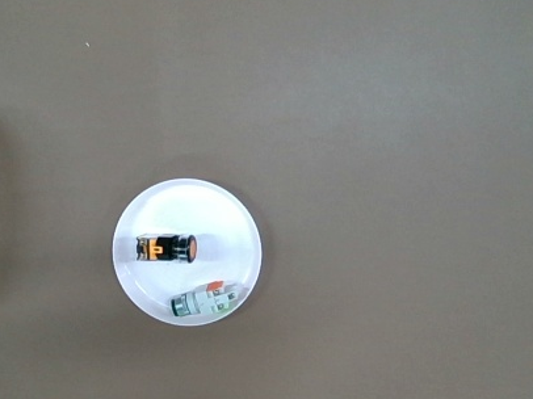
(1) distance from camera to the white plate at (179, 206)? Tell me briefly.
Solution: In camera coordinates, the white plate at (179, 206) has a depth of 63 cm.
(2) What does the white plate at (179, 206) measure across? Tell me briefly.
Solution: For the white plate at (179, 206), the width is 18 cm.
